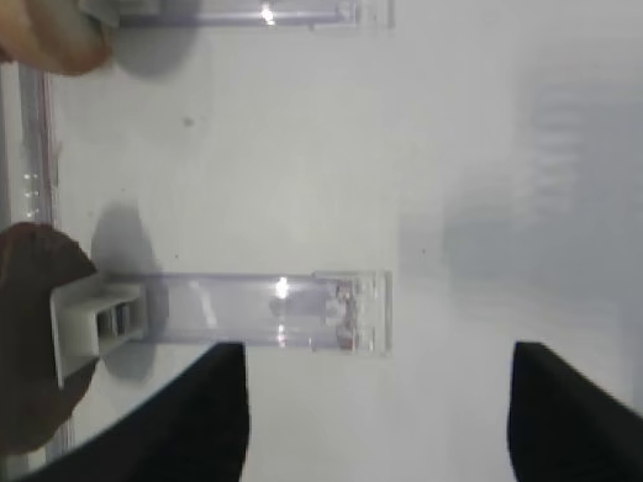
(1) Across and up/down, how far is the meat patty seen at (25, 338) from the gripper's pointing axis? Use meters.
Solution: 0.141m to the left; 0.051m down.
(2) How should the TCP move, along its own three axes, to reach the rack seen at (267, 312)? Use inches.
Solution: 2.1in to the left; 2.6in down; 6.3in forward.
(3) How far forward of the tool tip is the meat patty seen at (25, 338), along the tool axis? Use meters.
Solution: 0.111m.
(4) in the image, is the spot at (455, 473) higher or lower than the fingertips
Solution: Lower.
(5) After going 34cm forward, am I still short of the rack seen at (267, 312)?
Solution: No.
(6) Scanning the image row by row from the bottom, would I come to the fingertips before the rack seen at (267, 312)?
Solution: Yes.
